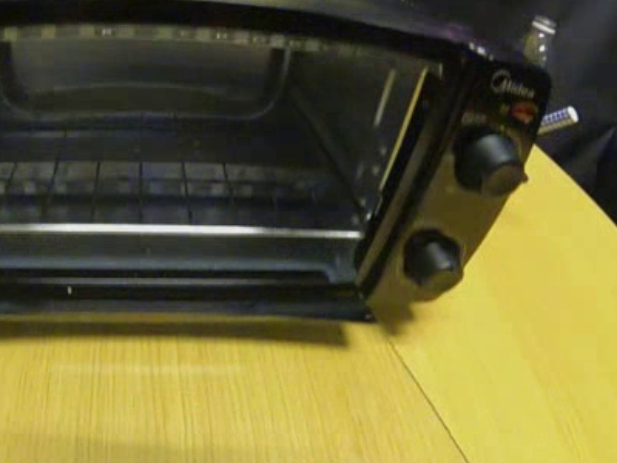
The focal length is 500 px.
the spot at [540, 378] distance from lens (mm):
296
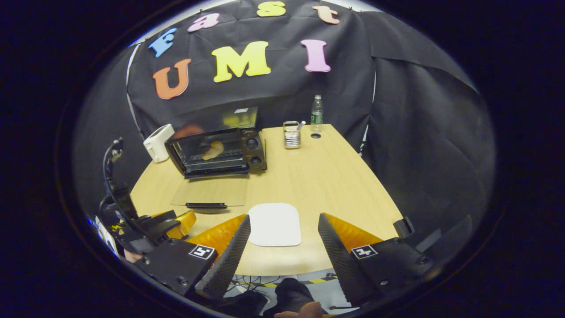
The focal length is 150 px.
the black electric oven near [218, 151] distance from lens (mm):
480
